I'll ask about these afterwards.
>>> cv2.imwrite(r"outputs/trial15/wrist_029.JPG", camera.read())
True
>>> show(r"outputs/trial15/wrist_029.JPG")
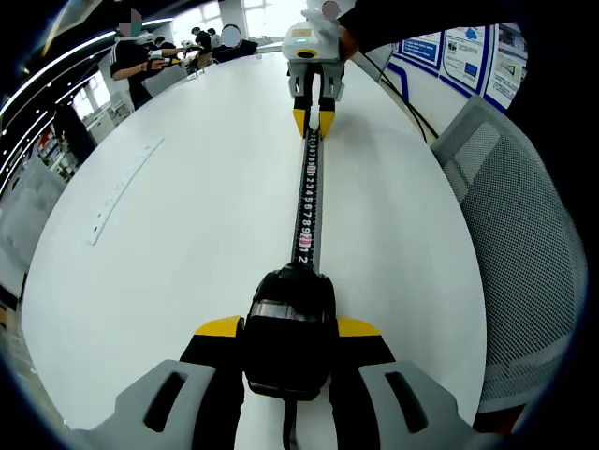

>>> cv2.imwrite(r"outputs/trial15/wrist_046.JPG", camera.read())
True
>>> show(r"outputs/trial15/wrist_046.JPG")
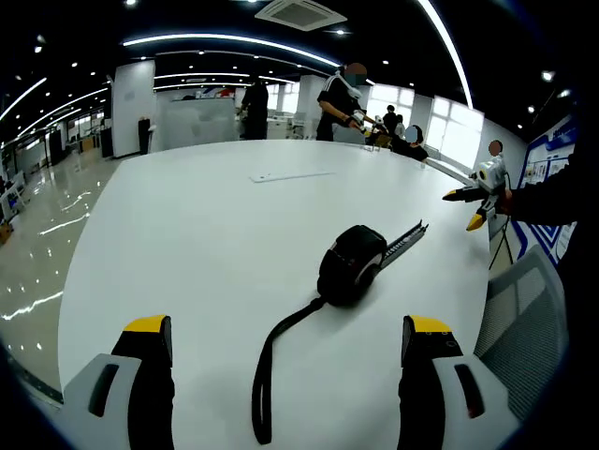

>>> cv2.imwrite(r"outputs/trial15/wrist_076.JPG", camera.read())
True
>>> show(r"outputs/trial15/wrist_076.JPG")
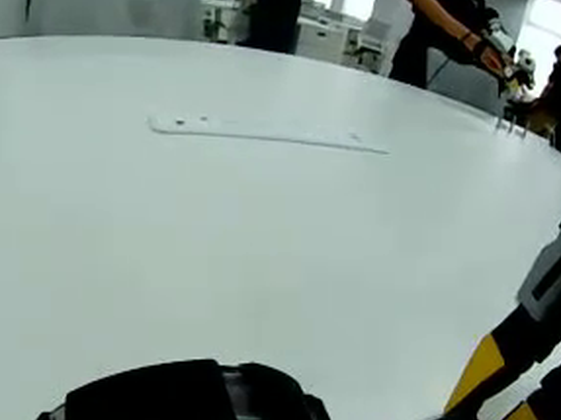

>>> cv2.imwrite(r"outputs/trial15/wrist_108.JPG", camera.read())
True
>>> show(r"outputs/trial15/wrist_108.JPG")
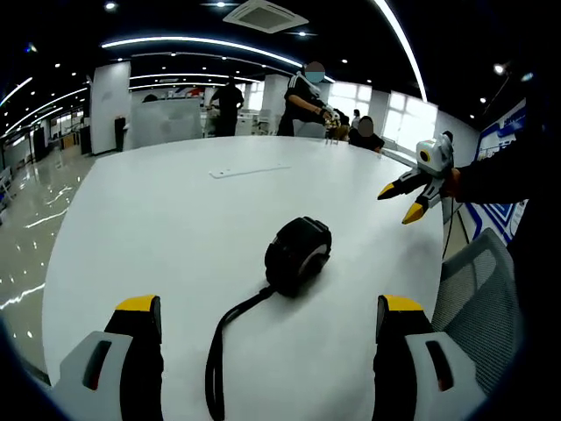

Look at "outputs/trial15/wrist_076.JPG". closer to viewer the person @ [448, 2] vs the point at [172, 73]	The point at [172, 73].
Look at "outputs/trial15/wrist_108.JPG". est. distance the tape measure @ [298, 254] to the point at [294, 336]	9.7cm.
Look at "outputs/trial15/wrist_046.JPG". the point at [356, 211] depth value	44.1cm.
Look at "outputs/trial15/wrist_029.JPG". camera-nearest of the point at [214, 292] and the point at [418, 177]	The point at [214, 292].
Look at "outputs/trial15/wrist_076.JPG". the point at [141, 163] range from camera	33.6cm.
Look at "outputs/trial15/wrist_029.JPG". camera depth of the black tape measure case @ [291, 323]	7.8cm.
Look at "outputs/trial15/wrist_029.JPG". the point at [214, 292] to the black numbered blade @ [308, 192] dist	14.6cm.
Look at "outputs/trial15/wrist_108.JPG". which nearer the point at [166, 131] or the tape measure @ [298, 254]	The tape measure @ [298, 254].
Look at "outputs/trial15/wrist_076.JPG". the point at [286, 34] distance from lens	274.6cm.
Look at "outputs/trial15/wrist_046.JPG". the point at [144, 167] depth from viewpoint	56.3cm.
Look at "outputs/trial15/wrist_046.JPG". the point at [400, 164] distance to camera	114.2cm.
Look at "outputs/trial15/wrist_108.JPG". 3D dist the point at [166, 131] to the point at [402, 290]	118.1cm.
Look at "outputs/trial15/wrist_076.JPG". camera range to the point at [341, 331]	22.9cm.
